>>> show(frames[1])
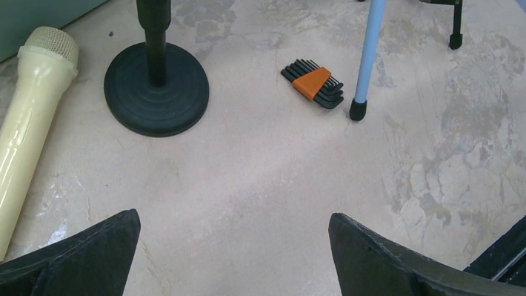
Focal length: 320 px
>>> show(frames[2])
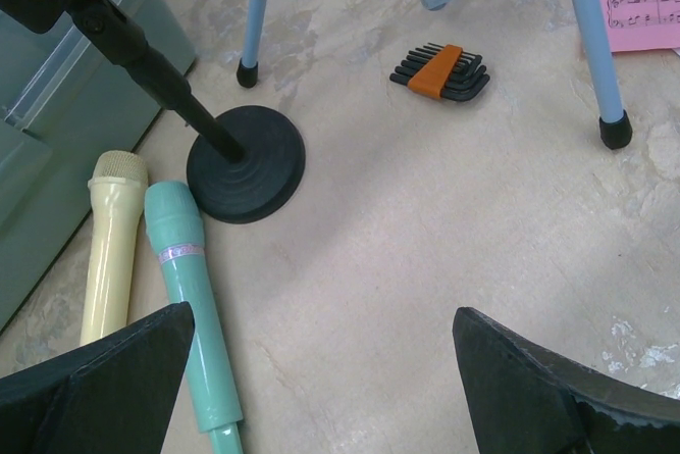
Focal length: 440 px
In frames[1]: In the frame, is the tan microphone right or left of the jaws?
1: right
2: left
2
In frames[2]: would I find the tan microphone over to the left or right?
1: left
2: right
1
